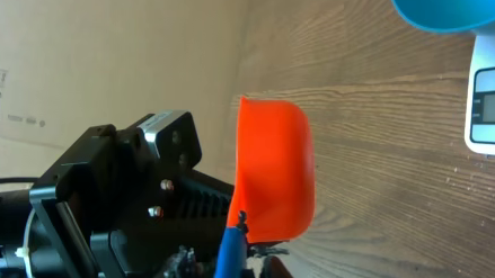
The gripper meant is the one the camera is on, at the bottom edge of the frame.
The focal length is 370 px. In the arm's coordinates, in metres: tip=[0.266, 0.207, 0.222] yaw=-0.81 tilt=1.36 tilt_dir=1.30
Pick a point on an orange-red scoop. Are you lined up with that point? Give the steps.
Orange-red scoop: at (274, 195)
Going straight down, the gripper lands: right of the picture
Gap right in the picture ≈ -0.026 m
Gap up in the picture ≈ 0.038 m
Picture right, in the arm's axes = (cos(yaw), sin(yaw)) = (cos(-0.81), sin(-0.81)) = (0.689, -0.724)
Picture up, in the arm's axes = (-sin(yaw), cos(yaw)) = (0.724, 0.689)
Move = gap right * picture right + gap up * picture up = -0.026 * (0.689, -0.724) + 0.038 * (0.724, 0.689) = (0.010, 0.045) m
New position = tip + move = (0.266, 0.207) + (0.010, 0.045) = (0.276, 0.252) m
Distance to move = sqrt(0.010^2 + 0.045^2) = 0.046 m
Lined up (within 0.02 m)? 0.046 >= 0.02, so no
